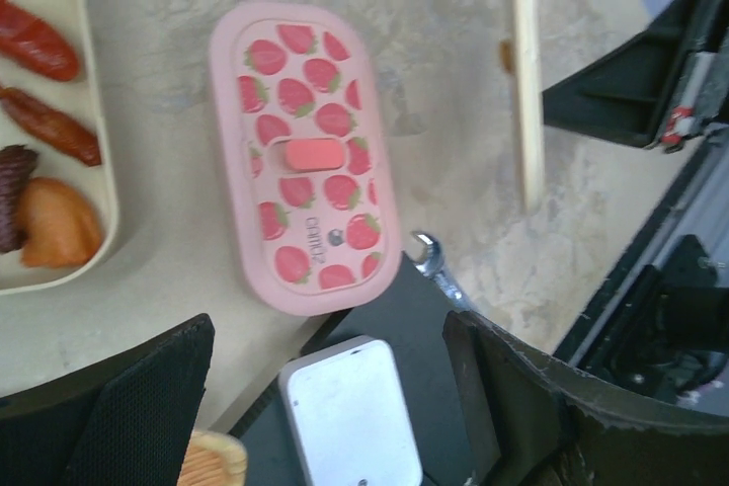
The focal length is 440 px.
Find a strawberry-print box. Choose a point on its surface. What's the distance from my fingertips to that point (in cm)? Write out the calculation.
Where the fingertips would meet: at (337, 318), depth: about 14.8 cm
Strawberry-print box: at (310, 152), depth: about 25.6 cm
Ahead = object depth - fingertip depth = 25.6 - 14.8 = 10.8 cm
Right of the fingertips: about -2.2 cm
Down from the fingertips: about -8.0 cm
Straight-line distance = sqrt(ahead^2 + right^2 + down^2) = sqrt(10.8^2 + (-2.2)^2 + (-8.0)^2) = 13.6 cm
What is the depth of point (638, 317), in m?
0.438
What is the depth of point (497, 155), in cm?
38.6
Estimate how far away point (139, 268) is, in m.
0.263
